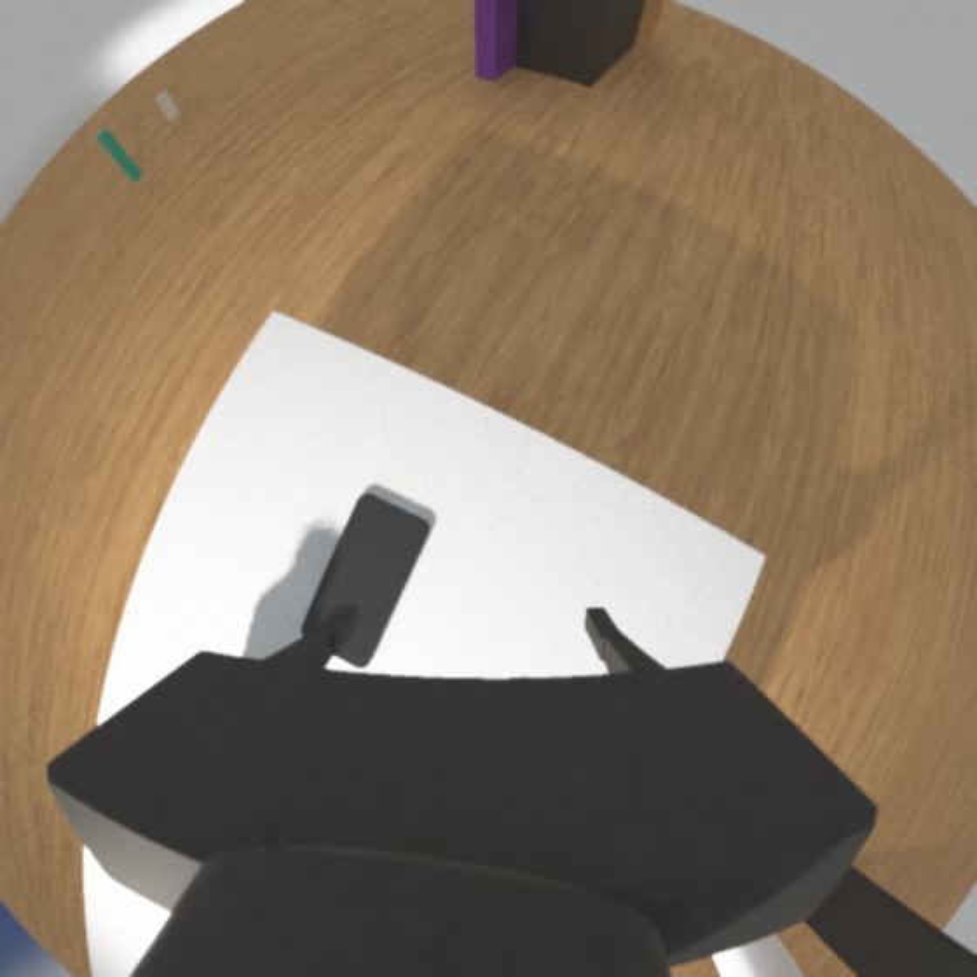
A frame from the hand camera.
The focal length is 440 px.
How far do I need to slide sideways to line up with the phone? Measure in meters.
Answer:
Left: 0.101 metres
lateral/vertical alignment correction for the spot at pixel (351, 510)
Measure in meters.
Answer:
Left: 0.122 metres, up: 0.011 metres
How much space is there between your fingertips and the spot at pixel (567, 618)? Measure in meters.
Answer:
0.227 metres
